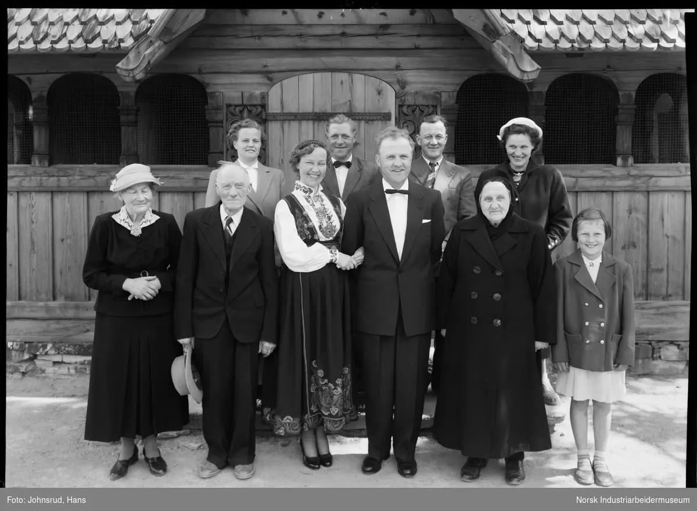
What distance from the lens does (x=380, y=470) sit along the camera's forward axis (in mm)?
3990

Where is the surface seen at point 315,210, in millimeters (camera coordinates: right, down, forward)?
(-206, -280, 3920)

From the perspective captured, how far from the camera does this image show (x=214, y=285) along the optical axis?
3814 millimetres

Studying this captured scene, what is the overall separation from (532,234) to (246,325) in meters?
1.79

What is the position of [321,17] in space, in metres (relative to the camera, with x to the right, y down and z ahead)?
(-0.24, -2.12, 5.65)

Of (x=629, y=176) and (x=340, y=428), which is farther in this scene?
(x=629, y=176)

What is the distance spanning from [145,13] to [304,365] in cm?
349

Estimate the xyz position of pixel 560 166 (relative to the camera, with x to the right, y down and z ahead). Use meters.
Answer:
(1.98, -0.83, 5.93)

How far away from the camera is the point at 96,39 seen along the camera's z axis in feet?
17.6

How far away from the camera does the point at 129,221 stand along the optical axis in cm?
383

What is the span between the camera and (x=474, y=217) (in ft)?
12.5

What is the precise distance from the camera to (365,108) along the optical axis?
5645 mm

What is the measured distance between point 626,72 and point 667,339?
258 cm

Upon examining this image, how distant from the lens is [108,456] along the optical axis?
434 centimetres

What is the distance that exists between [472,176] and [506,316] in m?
2.45

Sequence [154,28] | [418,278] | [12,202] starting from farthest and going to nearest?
[12,202] → [154,28] → [418,278]

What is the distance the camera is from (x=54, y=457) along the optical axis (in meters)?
4.36

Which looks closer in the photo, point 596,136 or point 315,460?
point 315,460

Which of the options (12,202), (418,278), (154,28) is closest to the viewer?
(418,278)

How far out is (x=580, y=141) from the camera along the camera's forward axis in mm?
6484

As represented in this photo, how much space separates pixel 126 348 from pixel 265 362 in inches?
33.3

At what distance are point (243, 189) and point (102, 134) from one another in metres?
3.66
